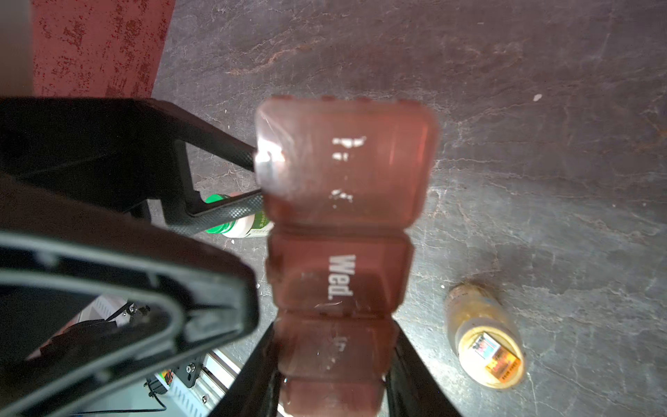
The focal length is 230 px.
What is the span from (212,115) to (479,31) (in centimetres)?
41.1

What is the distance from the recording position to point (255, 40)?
1.290 ft

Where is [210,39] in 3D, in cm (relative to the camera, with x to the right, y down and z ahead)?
(-22.4, -28.8, 44.0)

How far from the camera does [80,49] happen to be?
1.455 feet

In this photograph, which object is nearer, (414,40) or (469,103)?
(469,103)

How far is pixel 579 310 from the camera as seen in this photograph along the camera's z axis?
0.209 metres

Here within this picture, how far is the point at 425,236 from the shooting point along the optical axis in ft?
0.870

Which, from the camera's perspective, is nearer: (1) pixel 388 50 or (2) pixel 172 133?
(2) pixel 172 133

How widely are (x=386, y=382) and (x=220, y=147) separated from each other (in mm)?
116

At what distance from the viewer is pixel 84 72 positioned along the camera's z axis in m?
0.455

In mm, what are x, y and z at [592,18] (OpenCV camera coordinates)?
(247, -162, 220)

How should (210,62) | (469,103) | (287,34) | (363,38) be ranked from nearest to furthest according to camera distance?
(469,103) → (363,38) → (287,34) → (210,62)

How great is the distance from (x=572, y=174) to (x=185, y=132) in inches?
12.30

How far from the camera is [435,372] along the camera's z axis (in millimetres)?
251

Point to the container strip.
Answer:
[343,275]

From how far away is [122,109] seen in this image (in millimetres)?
103

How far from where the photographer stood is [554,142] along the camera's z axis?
22.4 centimetres

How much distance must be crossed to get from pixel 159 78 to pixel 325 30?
1.275 feet
